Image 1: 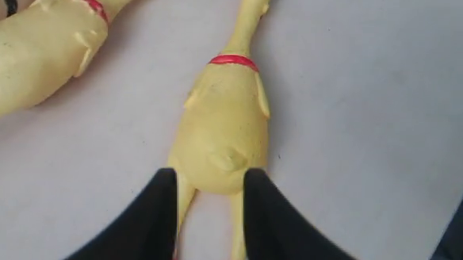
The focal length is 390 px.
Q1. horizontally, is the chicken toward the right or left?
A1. left

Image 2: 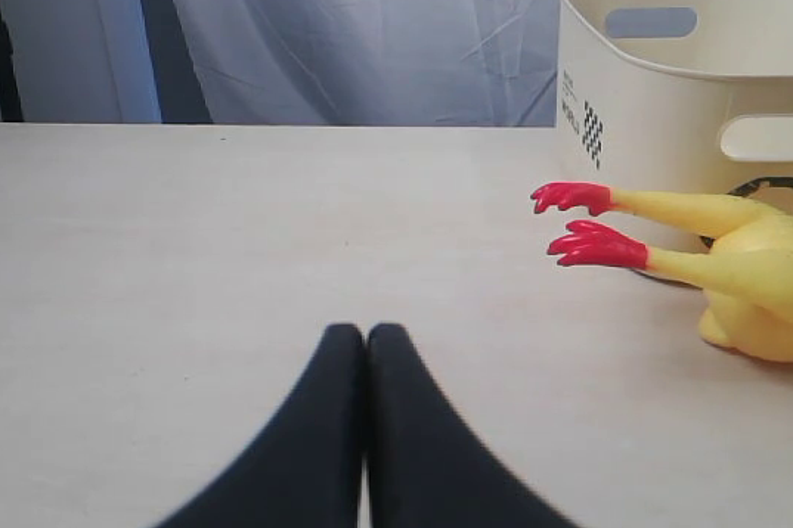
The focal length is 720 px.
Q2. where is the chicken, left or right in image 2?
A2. right

